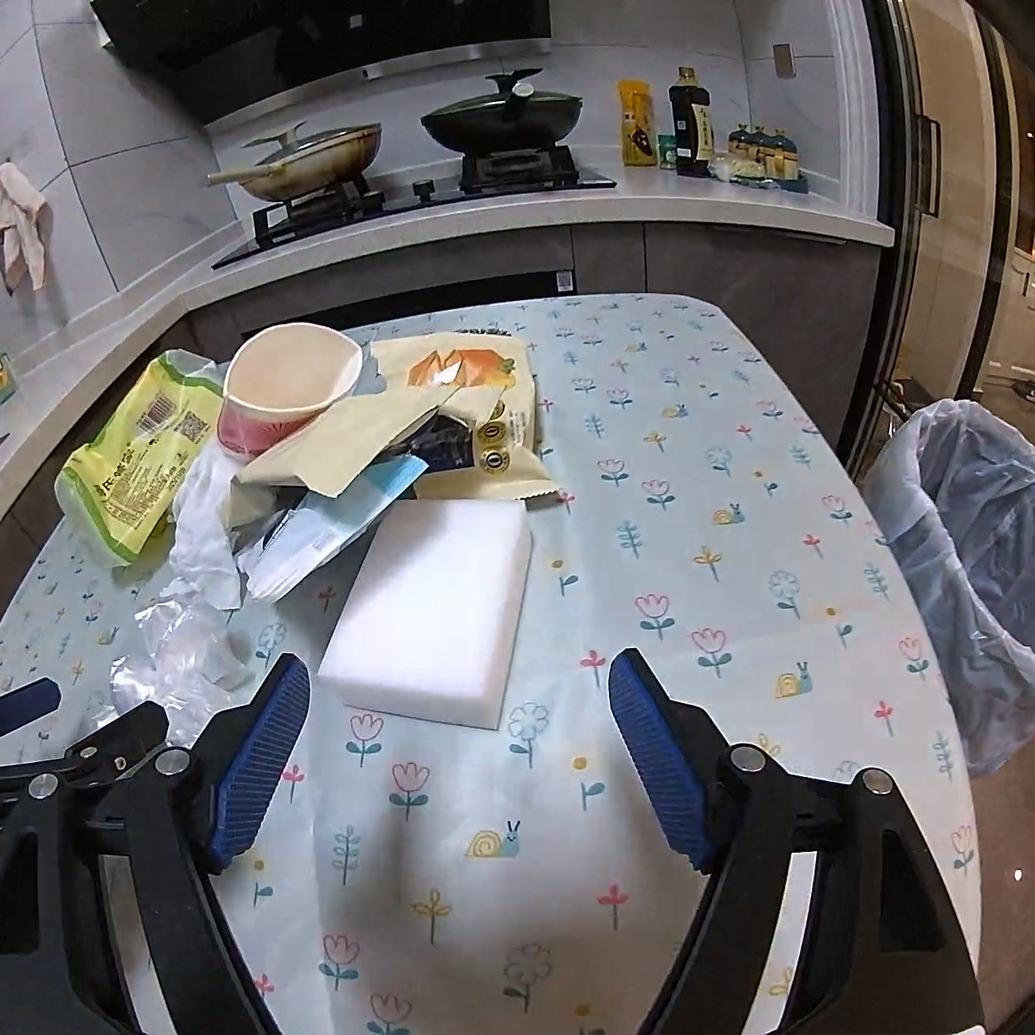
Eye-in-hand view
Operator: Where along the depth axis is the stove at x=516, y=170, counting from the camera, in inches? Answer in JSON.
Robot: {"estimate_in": 30.6}
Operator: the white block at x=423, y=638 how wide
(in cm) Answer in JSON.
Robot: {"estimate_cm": 7.1}
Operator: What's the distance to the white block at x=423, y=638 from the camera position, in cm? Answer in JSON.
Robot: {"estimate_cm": 18.6}
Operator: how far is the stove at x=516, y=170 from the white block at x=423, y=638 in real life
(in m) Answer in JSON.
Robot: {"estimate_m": 0.970}
